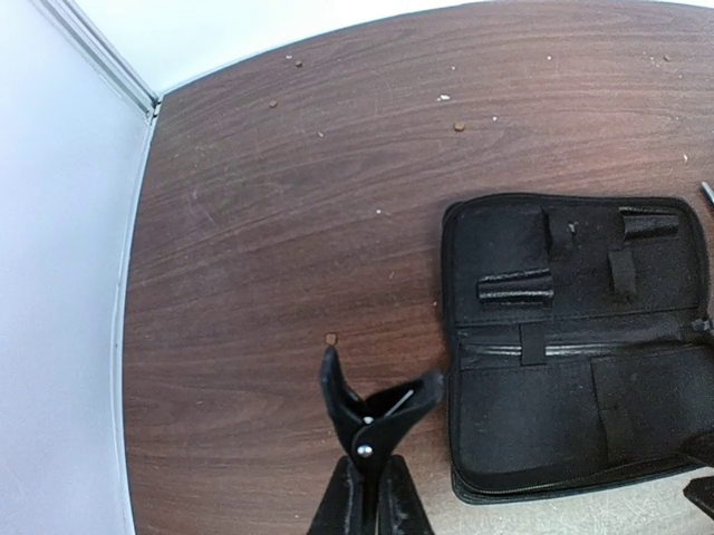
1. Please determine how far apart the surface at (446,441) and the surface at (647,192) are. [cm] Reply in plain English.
Close to 27.0 centimetres.
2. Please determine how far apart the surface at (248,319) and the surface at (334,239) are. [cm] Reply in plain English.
Close to 9.8 centimetres.
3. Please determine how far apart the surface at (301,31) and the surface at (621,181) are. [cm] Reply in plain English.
Close to 42.8 centimetres.
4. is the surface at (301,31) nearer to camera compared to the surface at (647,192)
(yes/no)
no
